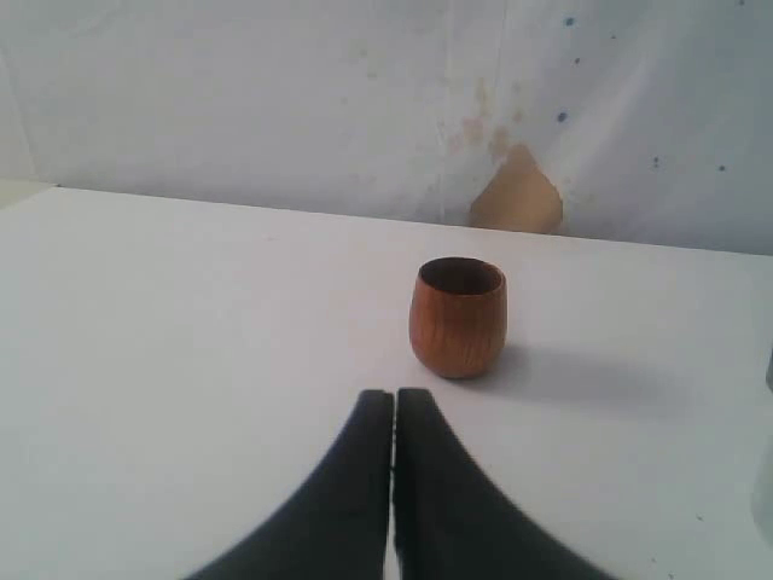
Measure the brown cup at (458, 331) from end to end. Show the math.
Real size ≈ 9.7 cm
Edge pixels: (458, 257), (458, 377)
Size in the image = 377 − 257 = 120 px
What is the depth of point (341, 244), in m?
0.69
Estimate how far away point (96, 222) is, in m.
0.72
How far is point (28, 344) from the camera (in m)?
0.48
